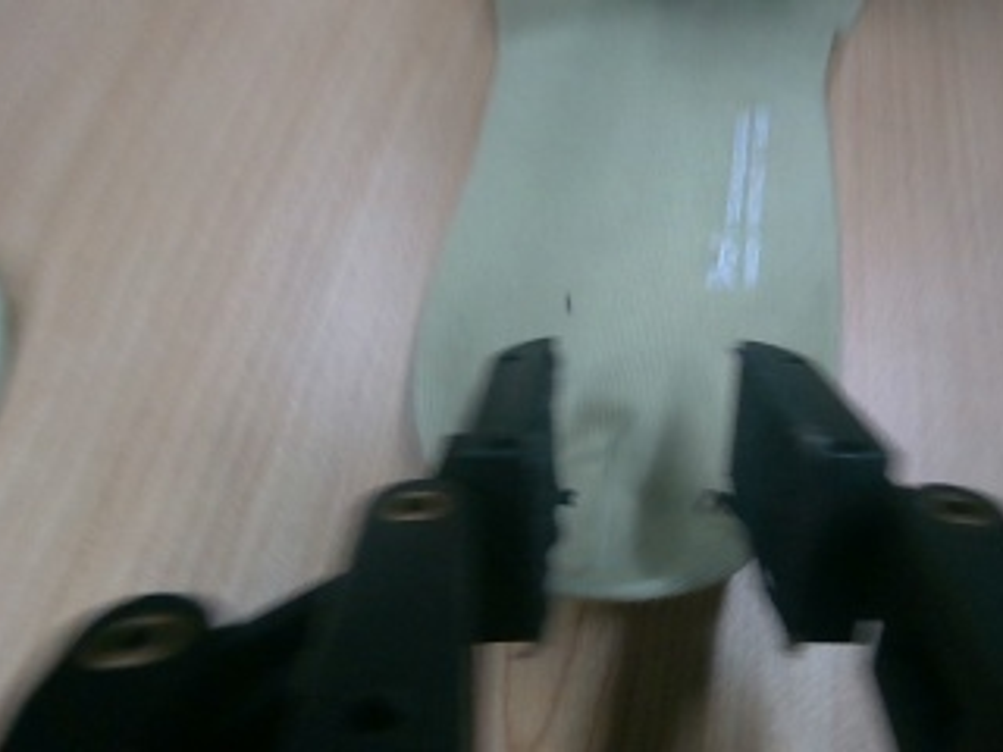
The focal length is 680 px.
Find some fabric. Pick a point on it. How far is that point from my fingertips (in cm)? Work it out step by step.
Where the fingertips would meet: pixel (641, 421), depth: about 11.4 cm
Fabric: pixel (640, 245), depth: about 14.1 cm
Forward = object depth - fingertip depth = 14.1 - 11.4 = 2.7 cm
Right of the fingertips: about 0.2 cm
Down from the fingertips: about -3.5 cm
Distance = sqrt(forward^2 + right^2 + down^2) = sqrt(2.7^2 + 0.2^2 + (-3.5)^2) = 4.4 cm
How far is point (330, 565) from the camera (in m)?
0.115
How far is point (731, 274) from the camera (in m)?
0.138
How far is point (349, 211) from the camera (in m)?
0.148
